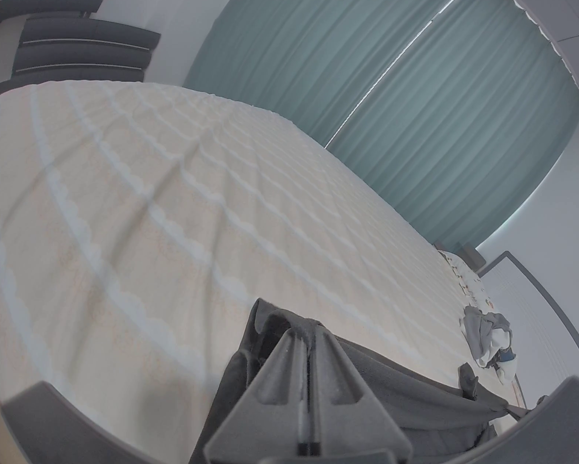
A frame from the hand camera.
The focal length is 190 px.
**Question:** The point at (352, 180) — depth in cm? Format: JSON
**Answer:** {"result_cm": 92.2}

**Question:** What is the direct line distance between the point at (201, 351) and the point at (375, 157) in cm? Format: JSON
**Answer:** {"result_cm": 163.4}

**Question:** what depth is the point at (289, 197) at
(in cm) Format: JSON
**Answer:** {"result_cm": 36.5}

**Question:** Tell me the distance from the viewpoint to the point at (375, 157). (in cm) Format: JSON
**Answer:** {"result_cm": 139.1}

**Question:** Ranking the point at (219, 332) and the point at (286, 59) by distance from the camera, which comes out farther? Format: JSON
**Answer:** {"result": "point at (286, 59)"}

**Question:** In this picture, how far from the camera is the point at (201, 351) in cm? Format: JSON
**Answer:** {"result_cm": 11.8}

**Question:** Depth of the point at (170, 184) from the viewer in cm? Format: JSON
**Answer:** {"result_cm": 20.6}

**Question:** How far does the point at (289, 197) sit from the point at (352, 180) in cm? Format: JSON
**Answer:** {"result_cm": 67.1}

